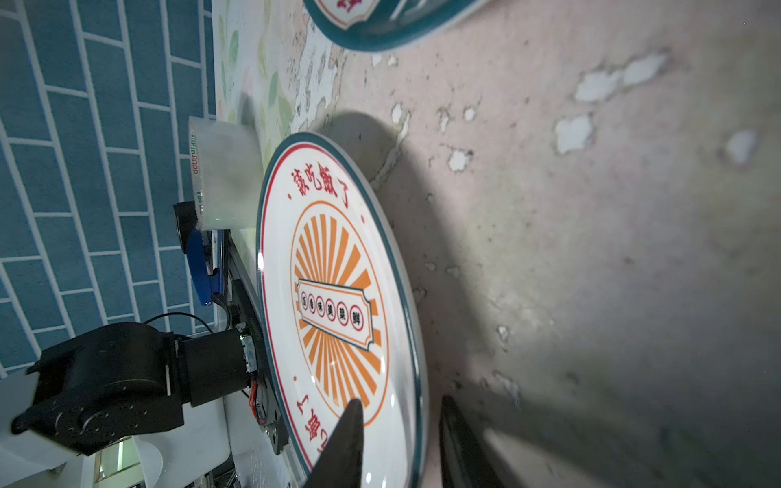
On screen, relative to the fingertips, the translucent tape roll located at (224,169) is higher.
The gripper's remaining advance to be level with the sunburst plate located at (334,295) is 0.060 m.
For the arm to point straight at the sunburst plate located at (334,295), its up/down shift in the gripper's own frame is 0.004 m up.
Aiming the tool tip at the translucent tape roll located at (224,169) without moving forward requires 0.141 m left and 0.044 m up.
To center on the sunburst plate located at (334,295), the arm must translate left.
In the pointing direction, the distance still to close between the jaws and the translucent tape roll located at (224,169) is 0.175 m.
